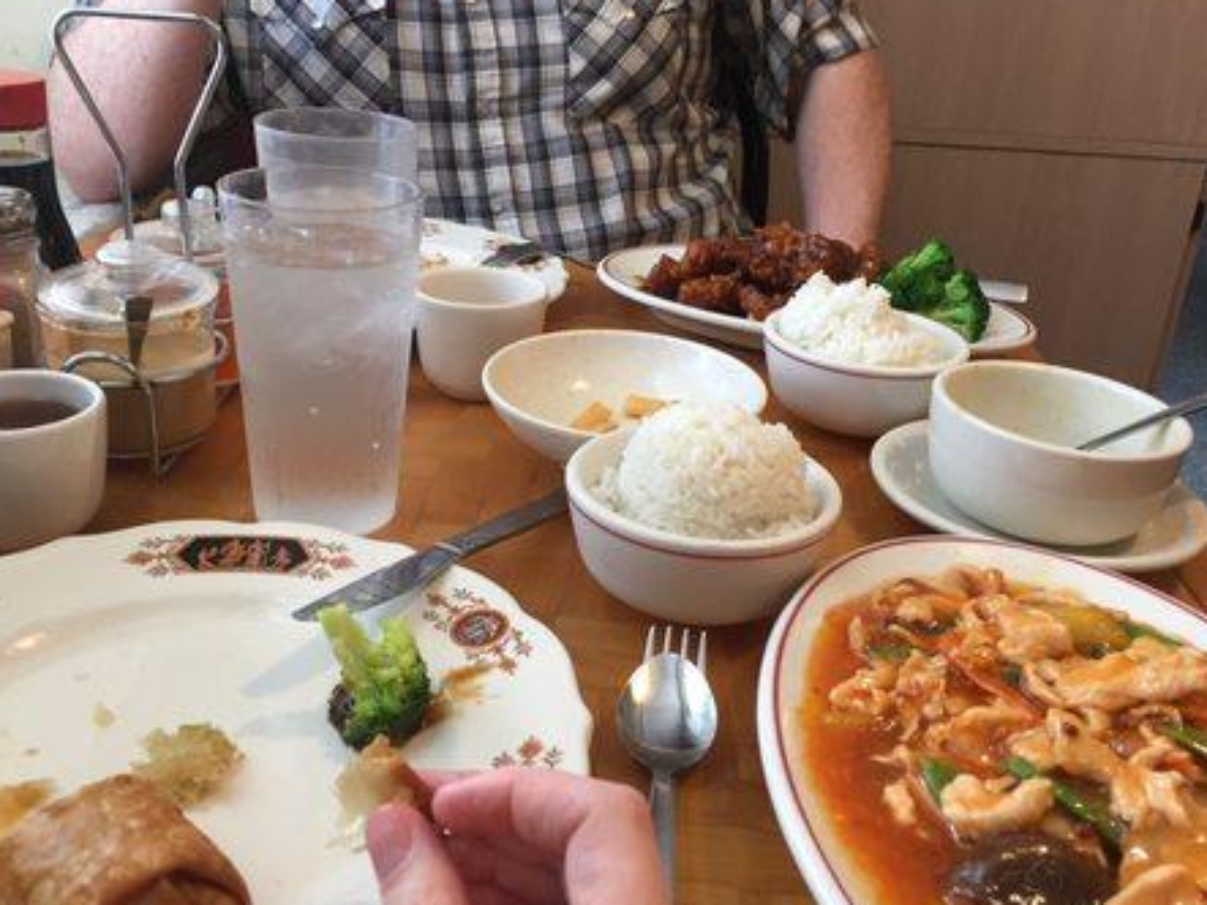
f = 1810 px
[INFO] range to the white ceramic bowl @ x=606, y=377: 94 centimetres
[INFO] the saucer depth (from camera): 82 centimetres
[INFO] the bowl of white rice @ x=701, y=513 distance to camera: 73 centimetres
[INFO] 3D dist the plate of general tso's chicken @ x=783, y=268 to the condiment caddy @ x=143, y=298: 38 centimetres
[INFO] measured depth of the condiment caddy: 80 centimetres
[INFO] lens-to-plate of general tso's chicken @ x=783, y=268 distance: 103 centimetres
